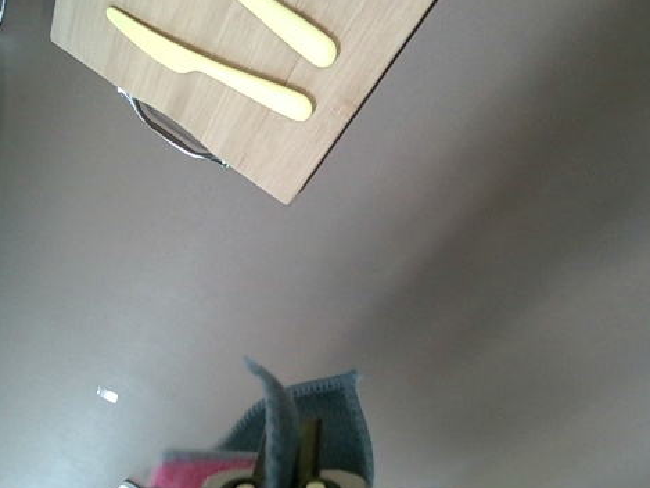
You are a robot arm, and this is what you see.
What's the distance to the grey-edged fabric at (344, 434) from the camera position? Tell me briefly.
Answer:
Maybe 171 millimeters.
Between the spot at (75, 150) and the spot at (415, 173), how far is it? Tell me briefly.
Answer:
Around 335 millimeters, point to point.
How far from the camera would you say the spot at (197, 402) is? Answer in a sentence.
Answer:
I'd say 734 millimeters.
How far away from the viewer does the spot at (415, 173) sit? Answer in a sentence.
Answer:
That's 426 millimeters.
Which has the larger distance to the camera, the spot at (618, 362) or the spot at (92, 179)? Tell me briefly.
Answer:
the spot at (92, 179)
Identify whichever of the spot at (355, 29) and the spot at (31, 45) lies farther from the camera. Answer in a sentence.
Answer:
The spot at (31, 45) is farther.
